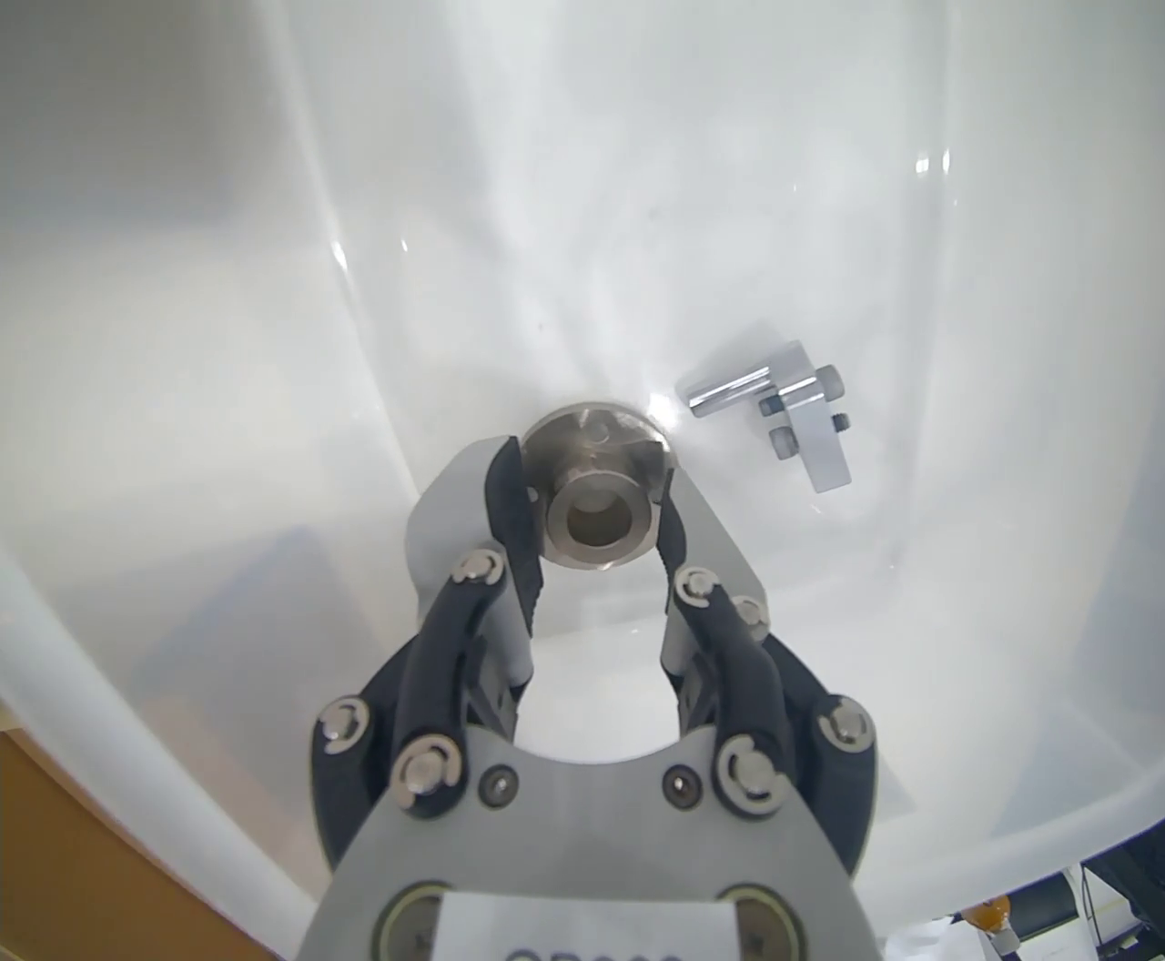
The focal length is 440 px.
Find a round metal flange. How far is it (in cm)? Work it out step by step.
Position in the image: (596, 461)
Edge pixels: (585, 403), (620, 563)
Apparent span = sqrt((620 - 585)^2 + (563 - 403)^2) = 164 px
Physical span ≈ 5.2 cm
Distance = focal length * physical span / apparent span = 440 * 5.2 / 164 = 14.0 cm
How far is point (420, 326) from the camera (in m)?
0.121
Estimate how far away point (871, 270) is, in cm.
12.6
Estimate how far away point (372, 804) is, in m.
0.061
